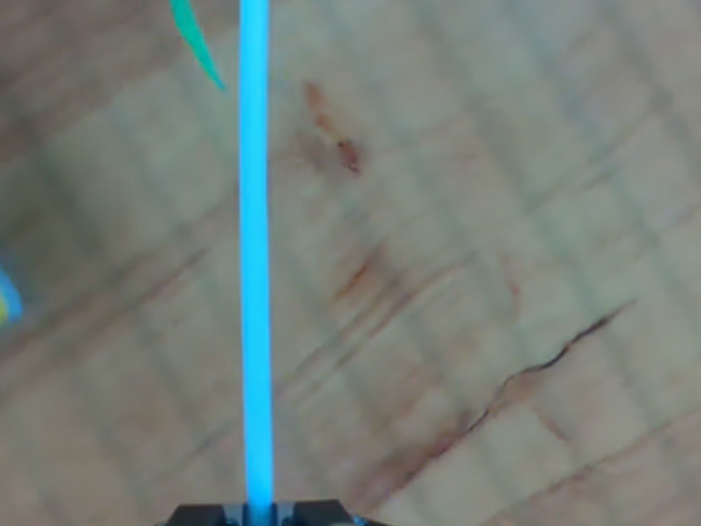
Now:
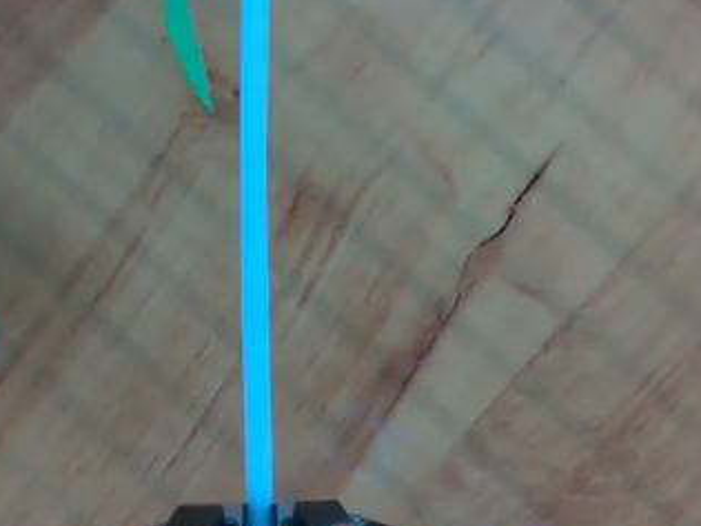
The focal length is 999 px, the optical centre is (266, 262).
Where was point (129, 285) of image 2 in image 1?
[177, 296]
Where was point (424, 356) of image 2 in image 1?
[436, 457]
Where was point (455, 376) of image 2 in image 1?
[459, 485]
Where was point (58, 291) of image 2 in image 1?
[107, 280]
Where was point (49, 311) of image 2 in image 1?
[92, 296]
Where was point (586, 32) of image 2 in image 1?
[693, 200]
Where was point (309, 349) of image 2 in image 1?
[328, 414]
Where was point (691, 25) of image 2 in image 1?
out of view
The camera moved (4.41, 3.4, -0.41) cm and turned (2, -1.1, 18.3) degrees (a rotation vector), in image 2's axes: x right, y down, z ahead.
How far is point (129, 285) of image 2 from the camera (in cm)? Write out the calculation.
Same point in image 1: (177, 296)
Lens distortion: small
Corrected for the turn = (177, 296) rotated by (-2, 1.1, -18.3) degrees = (217, 354)
Disparity in x = 217 - 129 = 88 px
Pixels from centre = 217 - 266 = -49 px
Depth = (focal length · move right - pixels from centre · move ahead) / disparity = (999 · 4.41 - (-49) · (-0.41)) / 88 = (4405.59 - 20.09) / 88 = 4385.5 / 88 = 49.8 cm
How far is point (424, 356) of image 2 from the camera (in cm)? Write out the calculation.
Same point in image 1: (436, 457)
Lens distortion: small
Corrected for the turn = (436, 457) rotated by (-2, 1.1, -18.3) degrees = (515, 427)
Disparity in x = 515 - 424 = 91 px
Pixels from centre = 515 - 266 = 249 px
Depth = (focal length · move right - pixels from centre · move ahead) / disparity = (999 · 4.41 - 249 · (-0.41)) / 91 = (4405.59 - (-102.09)) / 91 = 4507.68 / 91 = 49.5 cm
